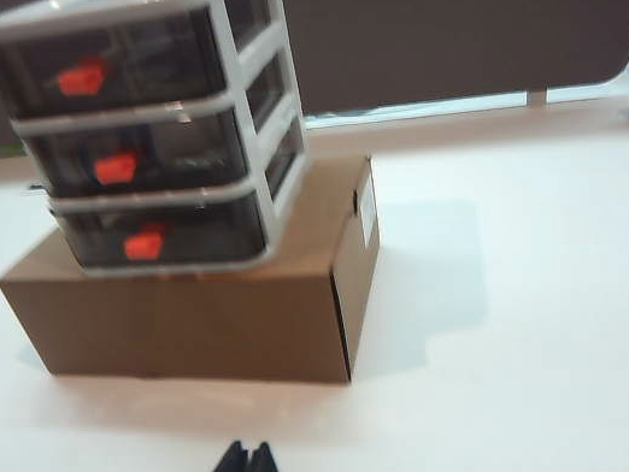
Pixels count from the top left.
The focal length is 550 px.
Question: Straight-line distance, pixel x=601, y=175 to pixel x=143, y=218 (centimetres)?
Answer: Approximately 44.4cm.

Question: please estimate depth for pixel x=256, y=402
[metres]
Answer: Estimated at 0.365m.

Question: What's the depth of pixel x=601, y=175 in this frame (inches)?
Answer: I'd say 21.5in.

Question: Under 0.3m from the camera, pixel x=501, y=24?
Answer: nope

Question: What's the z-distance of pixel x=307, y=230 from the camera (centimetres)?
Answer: Somewhere near 36.2cm.

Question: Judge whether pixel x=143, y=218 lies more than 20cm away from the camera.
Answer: yep

